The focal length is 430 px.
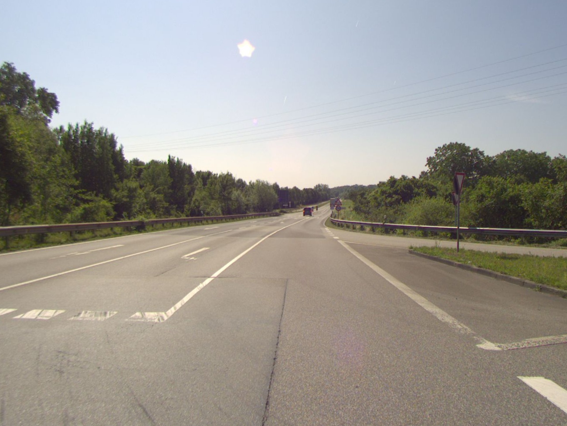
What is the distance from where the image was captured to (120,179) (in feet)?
192

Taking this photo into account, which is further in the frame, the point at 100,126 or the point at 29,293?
the point at 100,126

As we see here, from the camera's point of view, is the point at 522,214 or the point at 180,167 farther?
the point at 180,167

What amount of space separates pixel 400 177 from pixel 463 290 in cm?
5376

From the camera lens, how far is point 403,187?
56172mm

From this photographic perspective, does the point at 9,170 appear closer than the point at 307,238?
Yes

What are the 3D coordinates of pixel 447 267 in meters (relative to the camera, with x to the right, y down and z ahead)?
(4.34, 1.38, 11.41)

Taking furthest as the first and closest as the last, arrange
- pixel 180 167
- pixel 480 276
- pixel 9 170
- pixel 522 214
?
pixel 180 167 → pixel 522 214 → pixel 9 170 → pixel 480 276

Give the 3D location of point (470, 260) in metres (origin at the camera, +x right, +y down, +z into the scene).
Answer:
(5.09, 1.24, 11.76)

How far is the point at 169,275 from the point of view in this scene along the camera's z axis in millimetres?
9613

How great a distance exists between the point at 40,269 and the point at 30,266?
2.41 feet

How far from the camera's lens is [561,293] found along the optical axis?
780 centimetres

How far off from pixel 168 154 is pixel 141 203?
755 inches

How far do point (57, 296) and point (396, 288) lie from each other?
6013 millimetres

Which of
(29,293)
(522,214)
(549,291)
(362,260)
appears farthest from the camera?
(522,214)

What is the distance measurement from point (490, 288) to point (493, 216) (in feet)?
79.7

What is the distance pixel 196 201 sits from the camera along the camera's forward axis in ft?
247

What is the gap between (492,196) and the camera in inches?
1169

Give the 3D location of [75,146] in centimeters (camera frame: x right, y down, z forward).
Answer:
(-2370, -725, 4935)

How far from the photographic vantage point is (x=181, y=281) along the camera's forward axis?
347 inches

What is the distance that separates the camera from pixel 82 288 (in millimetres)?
7883

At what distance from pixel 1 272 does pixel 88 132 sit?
43.3m

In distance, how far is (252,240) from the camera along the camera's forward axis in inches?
811
